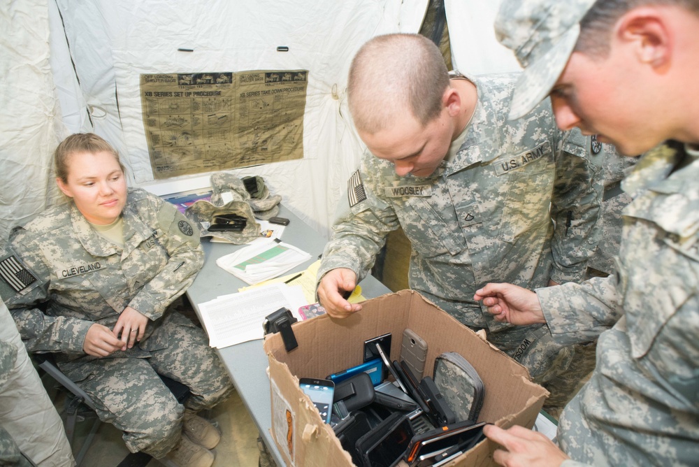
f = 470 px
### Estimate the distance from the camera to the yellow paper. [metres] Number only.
1.34

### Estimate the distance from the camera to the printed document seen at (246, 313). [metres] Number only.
1.23

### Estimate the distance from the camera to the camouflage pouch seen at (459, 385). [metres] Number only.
0.91

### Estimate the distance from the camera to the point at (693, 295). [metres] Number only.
0.54

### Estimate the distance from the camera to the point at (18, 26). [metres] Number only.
1.22

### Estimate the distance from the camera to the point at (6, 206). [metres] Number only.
1.29

